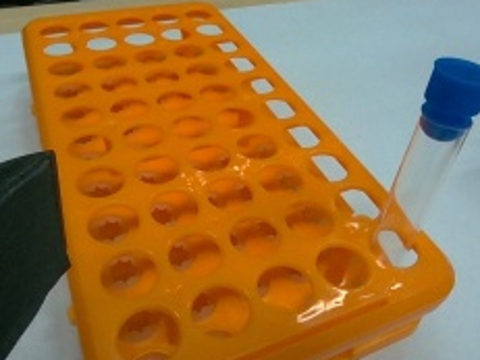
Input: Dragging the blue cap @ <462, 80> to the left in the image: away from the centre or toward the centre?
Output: toward the centre
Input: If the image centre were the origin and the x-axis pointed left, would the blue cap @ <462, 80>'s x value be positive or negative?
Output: negative
